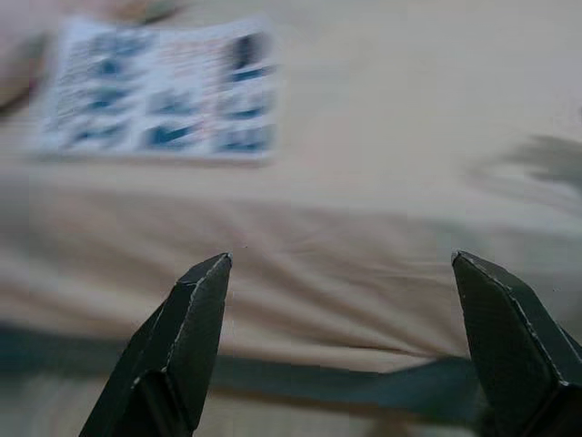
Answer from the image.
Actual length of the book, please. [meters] 0.220 m.
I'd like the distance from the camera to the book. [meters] 0.316 m.
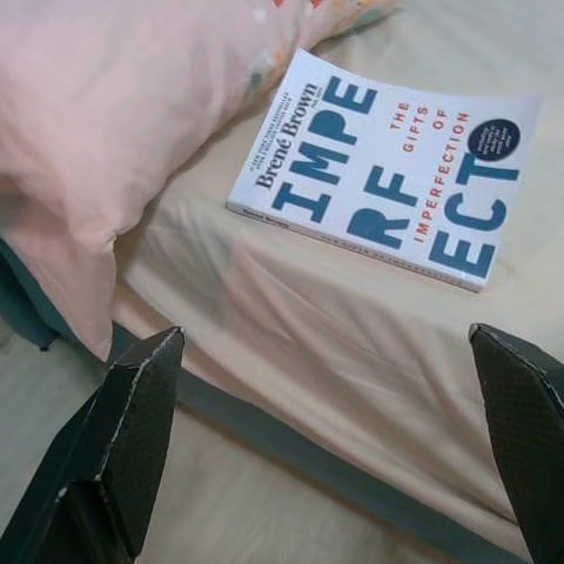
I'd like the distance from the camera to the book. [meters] 0.356 m.
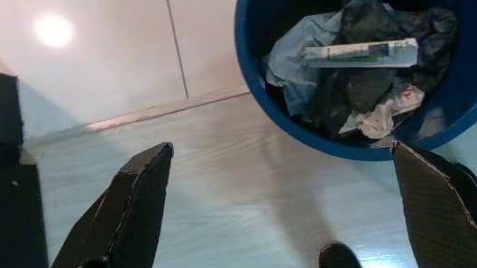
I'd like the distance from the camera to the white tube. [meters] 0.453 m.
